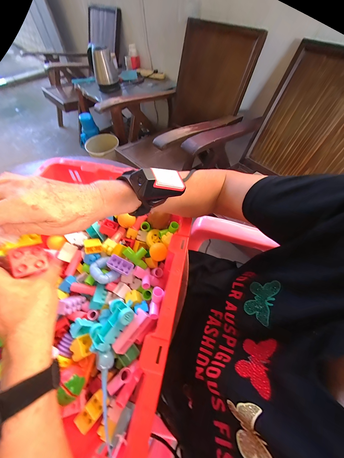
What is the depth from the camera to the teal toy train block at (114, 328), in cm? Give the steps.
Opposite edges: (127, 304), (91, 351)
Physical span across the view ≈ 9.6 cm
Span in the image = sqrt((127 - 91)^2 + (351 - 304)^2) = 59 px
Focal length ≈ 180 px
Depth = focal length * physical span / span in the image = 180 * 9.6 / 59 = 29.3 cm
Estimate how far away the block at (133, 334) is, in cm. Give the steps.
Opposite edges: (146, 312), (116, 354)
Physical span across the view ≈ 8.6 cm
Span in the image = sqrt((146 - 116)^2 + (354 - 312)^2) = 52 px
Depth = focal length * physical span / span in the image = 180 * 8.6 / 52 = 29.8 cm
